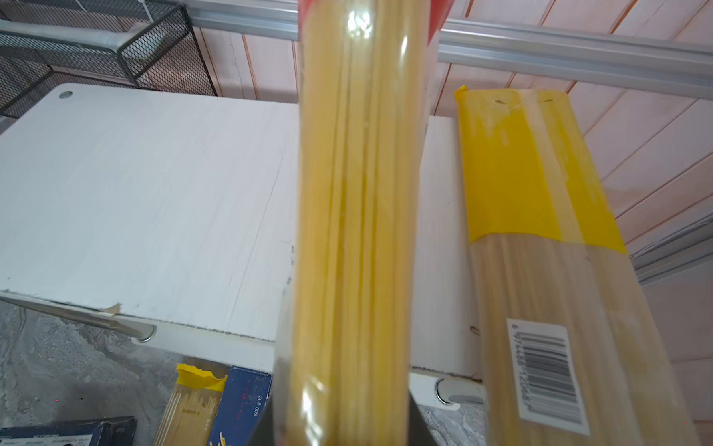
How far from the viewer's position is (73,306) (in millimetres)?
149

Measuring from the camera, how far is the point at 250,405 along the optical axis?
0.389 meters

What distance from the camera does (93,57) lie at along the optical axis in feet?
0.783

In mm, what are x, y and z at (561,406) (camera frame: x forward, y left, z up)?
(121, -83, -70)

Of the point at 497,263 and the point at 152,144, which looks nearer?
the point at 497,263

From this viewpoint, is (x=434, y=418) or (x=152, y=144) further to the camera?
(x=434, y=418)

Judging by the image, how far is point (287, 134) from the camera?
23.0cm

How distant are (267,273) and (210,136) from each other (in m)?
0.138

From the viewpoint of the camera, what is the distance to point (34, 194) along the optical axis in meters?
0.183

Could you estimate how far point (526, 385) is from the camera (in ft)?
0.410

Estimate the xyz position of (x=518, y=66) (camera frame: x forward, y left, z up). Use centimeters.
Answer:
(28.6, -16.3, 15.0)

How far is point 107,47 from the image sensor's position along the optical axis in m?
0.229

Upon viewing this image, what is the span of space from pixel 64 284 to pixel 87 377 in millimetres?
428

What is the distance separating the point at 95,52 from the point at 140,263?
226 mm

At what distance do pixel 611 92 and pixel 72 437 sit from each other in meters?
0.772

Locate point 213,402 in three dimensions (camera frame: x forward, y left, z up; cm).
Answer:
(40.0, 22.0, -25.6)

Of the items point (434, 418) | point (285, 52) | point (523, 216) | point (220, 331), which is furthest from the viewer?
point (434, 418)

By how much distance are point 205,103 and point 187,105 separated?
1.7 cm

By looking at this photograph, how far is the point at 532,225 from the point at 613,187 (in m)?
0.389

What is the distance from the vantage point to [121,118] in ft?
0.756

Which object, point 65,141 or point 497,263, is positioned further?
point 65,141

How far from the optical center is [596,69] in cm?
27.7

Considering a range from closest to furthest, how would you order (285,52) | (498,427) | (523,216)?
(498,427)
(523,216)
(285,52)
